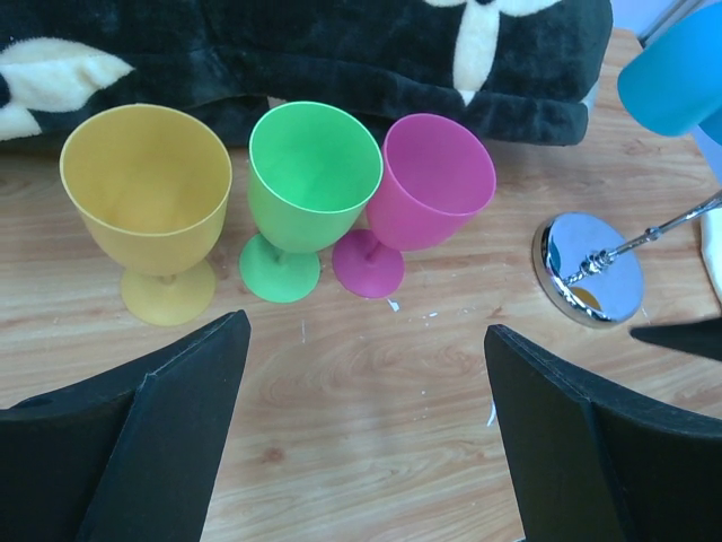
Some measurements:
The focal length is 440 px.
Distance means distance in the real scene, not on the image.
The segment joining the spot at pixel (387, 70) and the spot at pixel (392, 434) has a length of 12.0 inches.
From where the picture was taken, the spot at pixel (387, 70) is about 14.0 inches away.
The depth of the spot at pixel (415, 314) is 17.2 inches.
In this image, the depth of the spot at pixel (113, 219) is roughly 11.4 inches.
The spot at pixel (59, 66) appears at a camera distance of 10.8 inches.
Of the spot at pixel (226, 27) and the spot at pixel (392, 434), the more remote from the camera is the spot at pixel (392, 434).
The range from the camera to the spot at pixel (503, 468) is 15.8 inches.
